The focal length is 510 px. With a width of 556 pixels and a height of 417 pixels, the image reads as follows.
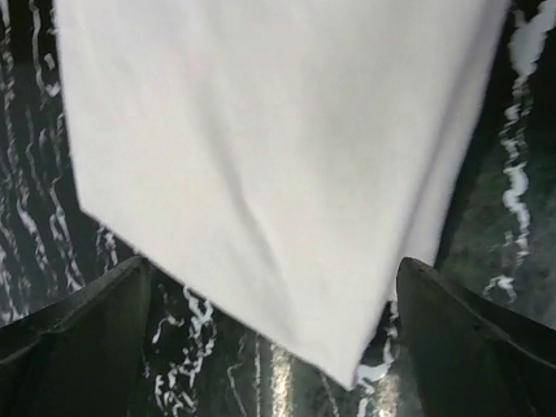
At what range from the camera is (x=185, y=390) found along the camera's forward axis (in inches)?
15.56

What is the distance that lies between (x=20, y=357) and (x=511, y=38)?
184 mm

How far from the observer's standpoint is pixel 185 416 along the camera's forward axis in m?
0.41

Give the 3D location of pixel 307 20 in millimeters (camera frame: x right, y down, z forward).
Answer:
(12, -75, 202)

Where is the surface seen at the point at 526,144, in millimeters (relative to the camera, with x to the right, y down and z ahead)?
(94, -24, 192)

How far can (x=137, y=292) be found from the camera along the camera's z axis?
139mm

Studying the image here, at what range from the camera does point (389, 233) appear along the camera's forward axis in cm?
20.6

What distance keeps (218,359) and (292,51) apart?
0.23 metres

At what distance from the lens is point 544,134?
0.19 m

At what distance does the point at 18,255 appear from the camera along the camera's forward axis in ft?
1.65

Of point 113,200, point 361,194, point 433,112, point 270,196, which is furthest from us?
point 113,200

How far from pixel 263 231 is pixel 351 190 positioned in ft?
0.19

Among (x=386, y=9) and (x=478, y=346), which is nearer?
(x=478, y=346)

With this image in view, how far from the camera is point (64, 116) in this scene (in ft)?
1.23

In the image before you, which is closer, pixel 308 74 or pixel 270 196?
pixel 308 74

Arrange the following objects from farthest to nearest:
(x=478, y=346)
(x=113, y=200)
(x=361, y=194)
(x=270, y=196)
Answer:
(x=113, y=200), (x=270, y=196), (x=361, y=194), (x=478, y=346)

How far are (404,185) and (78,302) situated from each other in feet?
0.42

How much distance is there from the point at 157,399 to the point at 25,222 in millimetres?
205

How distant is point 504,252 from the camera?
0.690 feet

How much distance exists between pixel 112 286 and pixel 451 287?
0.08m

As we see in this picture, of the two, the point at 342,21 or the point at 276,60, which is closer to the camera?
the point at 342,21

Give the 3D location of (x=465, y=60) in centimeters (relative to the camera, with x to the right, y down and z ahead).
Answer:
(6.3, -5.0, 17.0)

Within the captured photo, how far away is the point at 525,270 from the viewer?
8.17 inches
